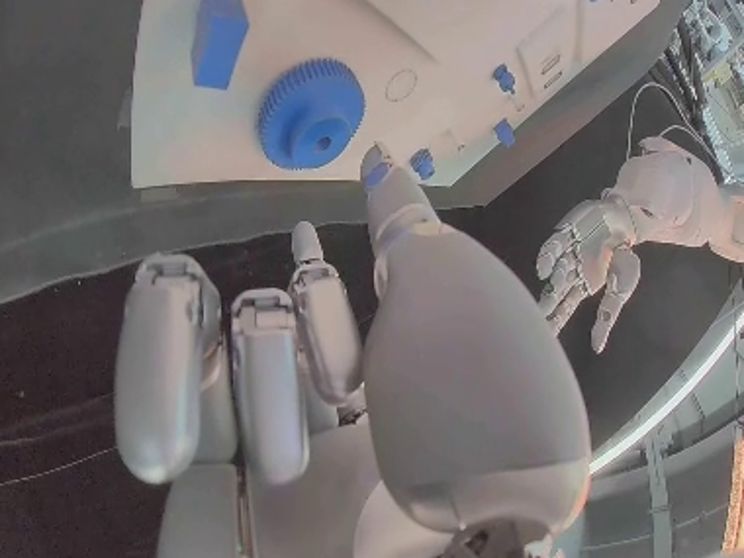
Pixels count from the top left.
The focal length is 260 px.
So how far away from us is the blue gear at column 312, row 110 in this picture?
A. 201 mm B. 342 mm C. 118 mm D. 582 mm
C. 118 mm
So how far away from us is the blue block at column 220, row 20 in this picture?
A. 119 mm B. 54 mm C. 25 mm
B. 54 mm
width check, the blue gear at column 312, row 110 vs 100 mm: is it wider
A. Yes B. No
B. No
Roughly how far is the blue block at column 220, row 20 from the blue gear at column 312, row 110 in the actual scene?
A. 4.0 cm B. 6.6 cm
B. 6.6 cm
